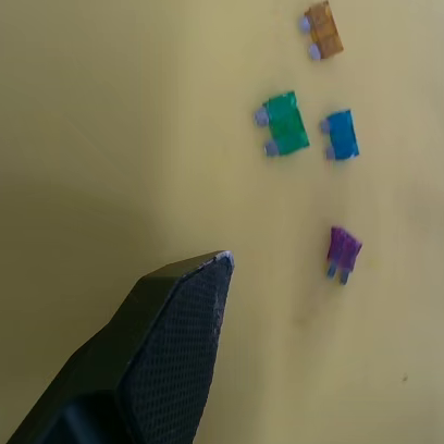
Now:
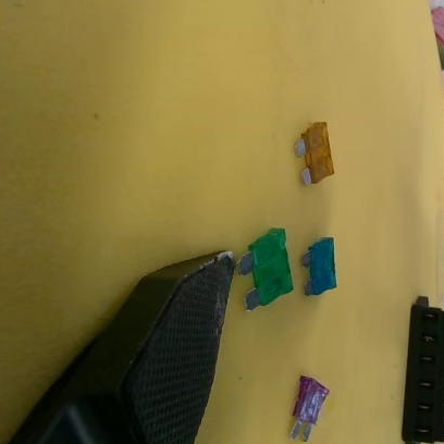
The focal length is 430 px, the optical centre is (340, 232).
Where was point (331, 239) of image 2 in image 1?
[348, 111]
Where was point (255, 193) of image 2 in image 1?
[261, 59]
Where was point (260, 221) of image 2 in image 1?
[270, 84]
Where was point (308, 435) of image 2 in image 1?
[346, 279]
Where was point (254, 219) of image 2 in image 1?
[263, 81]
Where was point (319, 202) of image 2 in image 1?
[333, 79]
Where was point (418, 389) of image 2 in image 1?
out of view
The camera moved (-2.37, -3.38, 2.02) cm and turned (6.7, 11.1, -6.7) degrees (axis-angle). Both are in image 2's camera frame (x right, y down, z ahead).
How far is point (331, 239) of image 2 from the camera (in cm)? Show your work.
In image 1: (348, 111)
Lens distortion: small
Corrected for the turn = (348, 111) rotated by (-6.7, -11.1, 6.7) degrees = (276, 160)
Parallax in y = 160 - 239 = -79 px
Pixels from centre = 160 - 232 = -72 px
Depth = (focal length * move down - pixels from centre * move ahead) / parallax = (430 * (-3.38) - (-72) * 2.02) / (-79) = (-1453.4 - (-145.44)) / (-79) = -1307.96 / (-79) = 16.6 cm
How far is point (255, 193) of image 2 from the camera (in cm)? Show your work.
In image 1: (261, 59)
Lens distortion: small
Corrected for the turn = (261, 59) rotated by (-6.7, -11.1, 6.7) degrees = (195, 95)
Parallax in y = 95 - 193 = -98 px
Pixels from centre = 95 - 232 = -137 px
Depth = (focal length * move down - pixels from centre * move ahead) / parallax = (430 * (-3.38) - (-137) * 2.02) / (-98) = (-1453.4 - (-276.74)) / (-98) = -1176.66 / (-98) = 12.0 cm
